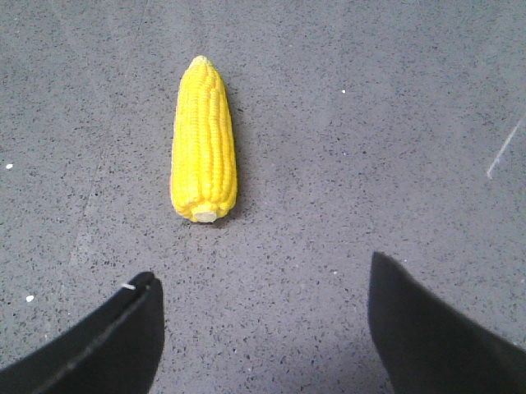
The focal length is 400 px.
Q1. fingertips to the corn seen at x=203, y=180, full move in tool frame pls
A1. Left: 0.046 metres, down: 0.028 metres and forward: 0.181 metres

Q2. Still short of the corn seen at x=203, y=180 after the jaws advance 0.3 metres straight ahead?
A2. No

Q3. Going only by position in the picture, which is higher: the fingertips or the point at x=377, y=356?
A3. The fingertips

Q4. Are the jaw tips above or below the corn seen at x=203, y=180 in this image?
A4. Below

